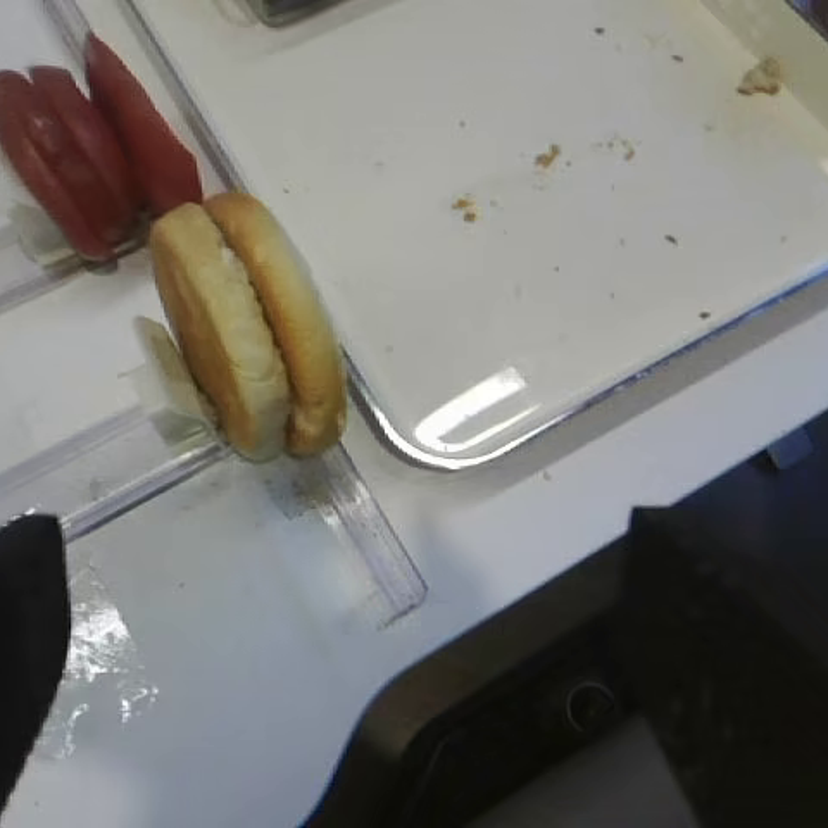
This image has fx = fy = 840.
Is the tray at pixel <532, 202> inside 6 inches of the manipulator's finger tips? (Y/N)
N

